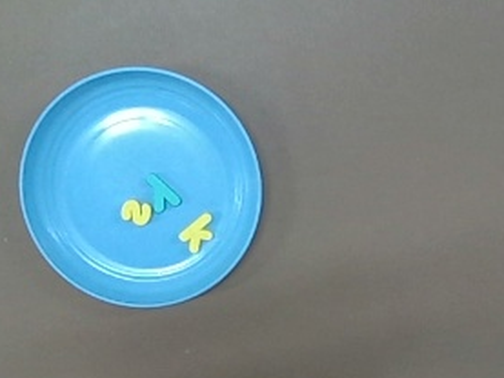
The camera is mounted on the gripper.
the blue plate at 141,173, width
(a) 0.196 meters
(b) 0.131 meters
(c) 0.058 meters
(d) 0.087 meters
(a)
Depth to the blue plate at 141,173, please.
(a) 1.006 meters
(b) 0.590 meters
(b)
